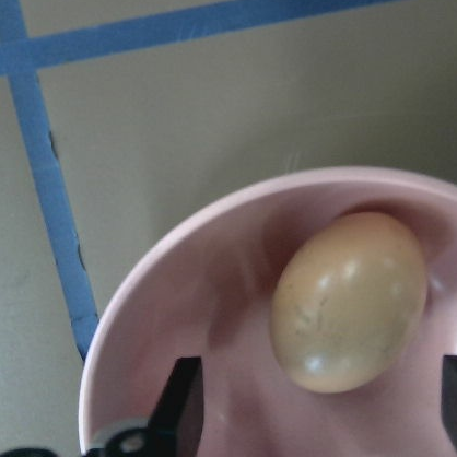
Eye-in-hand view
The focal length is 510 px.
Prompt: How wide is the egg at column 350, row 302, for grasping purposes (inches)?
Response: 2.2 in

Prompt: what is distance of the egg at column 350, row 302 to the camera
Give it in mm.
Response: 146 mm

